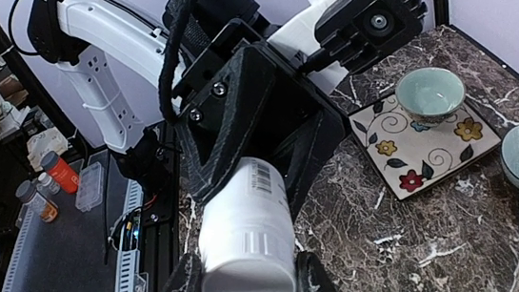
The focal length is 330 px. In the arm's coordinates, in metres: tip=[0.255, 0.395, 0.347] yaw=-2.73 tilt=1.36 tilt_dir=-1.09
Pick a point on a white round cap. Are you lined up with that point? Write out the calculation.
White round cap: at (247, 289)
Where the gripper would land if lowered vertically: (248, 267)
Offset right in the image ≈ 0.002 m
Offset up in the image ≈ -0.011 m
Image right, in the arm's axes = (cos(yaw), sin(yaw)) = (cos(-2.73), sin(-2.73)) = (-0.916, -0.400)
Image up, in the arm's axes = (-sin(yaw), cos(yaw)) = (0.400, -0.916)
Move = offset right · image right + offset up · image up = 0.002 · (-0.916, -0.400) + (-0.011) · (0.400, -0.916) = (-0.006, 0.009) m
New position = tip + move = (0.255, 0.395) + (-0.006, 0.009) = (0.249, 0.404) m
Distance to move = √((-0.006)² + 0.009²) = 0.011 m
Lined up (within 0.02 m)? 0.011 < 0.02, so yes
